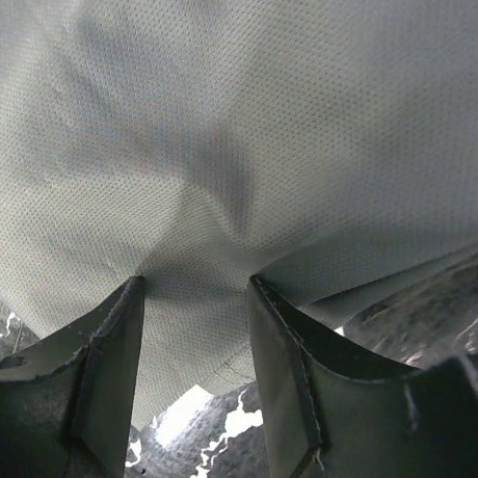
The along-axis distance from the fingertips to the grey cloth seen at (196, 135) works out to 1.7 centimeters.
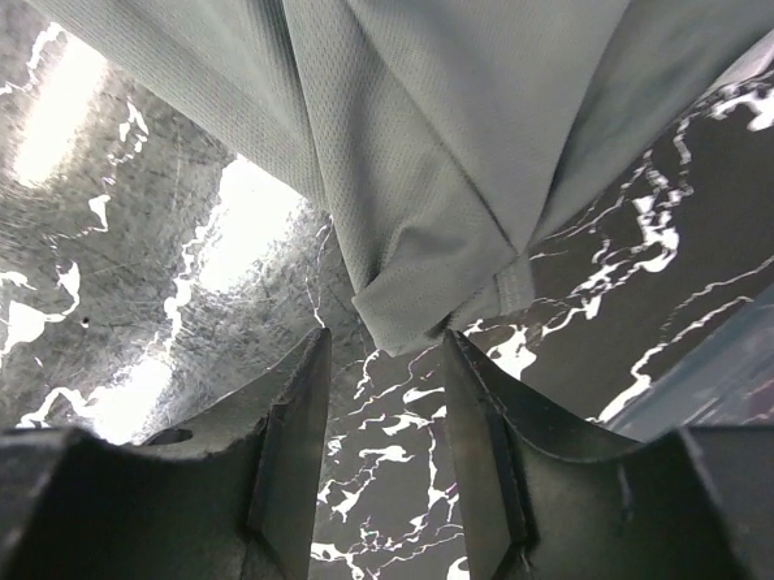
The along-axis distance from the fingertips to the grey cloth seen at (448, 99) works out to 5.0 centimeters.
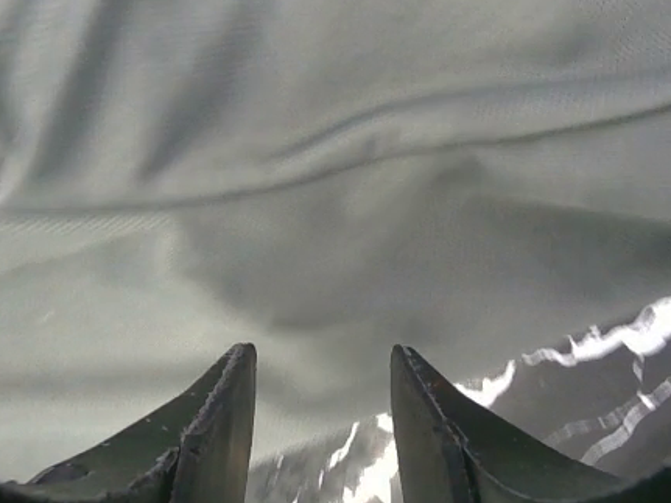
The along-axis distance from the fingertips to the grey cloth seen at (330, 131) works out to 5.0 centimeters.
